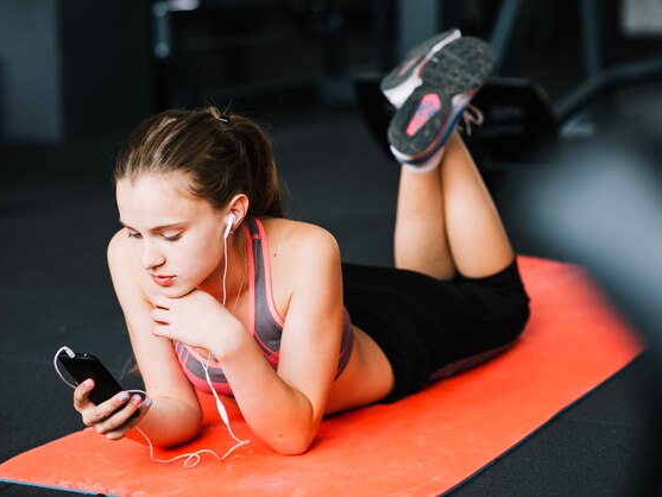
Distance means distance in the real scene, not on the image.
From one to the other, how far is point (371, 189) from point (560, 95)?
3.03 metres

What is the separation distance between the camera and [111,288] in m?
3.05

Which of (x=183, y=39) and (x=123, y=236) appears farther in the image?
(x=183, y=39)

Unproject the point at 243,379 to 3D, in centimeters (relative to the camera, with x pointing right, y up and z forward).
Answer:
(-14, -20, 157)

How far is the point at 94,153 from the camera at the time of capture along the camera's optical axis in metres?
5.47

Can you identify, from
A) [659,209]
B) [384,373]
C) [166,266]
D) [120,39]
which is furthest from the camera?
[120,39]

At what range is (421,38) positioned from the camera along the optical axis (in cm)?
464

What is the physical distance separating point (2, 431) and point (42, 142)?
13.6 ft

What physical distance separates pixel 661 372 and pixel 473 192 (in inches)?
62.3

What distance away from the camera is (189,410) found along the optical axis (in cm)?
178

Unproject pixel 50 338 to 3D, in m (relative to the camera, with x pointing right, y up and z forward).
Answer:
(-0.70, -0.22, 2.55)

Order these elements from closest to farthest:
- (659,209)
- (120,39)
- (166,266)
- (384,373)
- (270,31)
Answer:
(659,209)
(166,266)
(384,373)
(120,39)
(270,31)

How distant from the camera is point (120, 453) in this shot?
1.77 m

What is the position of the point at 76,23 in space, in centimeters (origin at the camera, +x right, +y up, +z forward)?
(-145, 128, 580)

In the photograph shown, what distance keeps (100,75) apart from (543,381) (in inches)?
173

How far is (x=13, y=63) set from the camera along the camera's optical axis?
19.2ft

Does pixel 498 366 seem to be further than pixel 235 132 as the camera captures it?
Yes

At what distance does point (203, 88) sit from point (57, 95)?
1.12 meters

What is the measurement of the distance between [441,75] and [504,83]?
1.39 metres

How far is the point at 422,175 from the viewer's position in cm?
225

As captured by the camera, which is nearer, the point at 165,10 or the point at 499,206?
the point at 499,206

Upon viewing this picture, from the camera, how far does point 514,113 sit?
12.1 ft

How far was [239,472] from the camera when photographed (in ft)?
5.47
